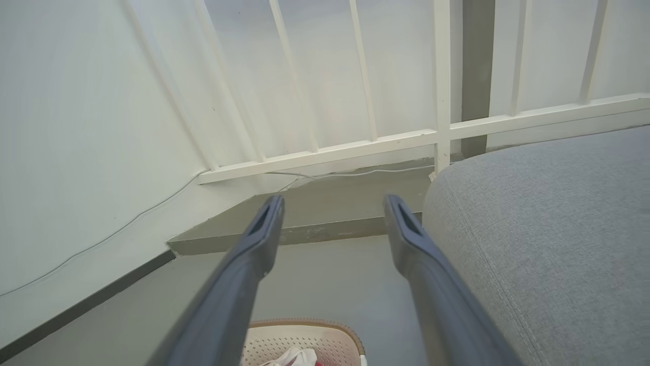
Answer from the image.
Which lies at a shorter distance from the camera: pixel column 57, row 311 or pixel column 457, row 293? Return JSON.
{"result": "pixel column 457, row 293"}
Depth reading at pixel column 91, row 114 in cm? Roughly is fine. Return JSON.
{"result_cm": 70}
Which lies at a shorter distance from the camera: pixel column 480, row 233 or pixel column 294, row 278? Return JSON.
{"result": "pixel column 480, row 233"}
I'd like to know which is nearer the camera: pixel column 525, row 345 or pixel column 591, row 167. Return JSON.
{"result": "pixel column 525, row 345"}
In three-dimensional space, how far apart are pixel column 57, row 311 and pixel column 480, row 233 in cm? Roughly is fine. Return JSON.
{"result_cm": 122}
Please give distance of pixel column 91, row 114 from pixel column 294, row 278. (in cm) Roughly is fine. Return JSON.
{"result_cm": 76}
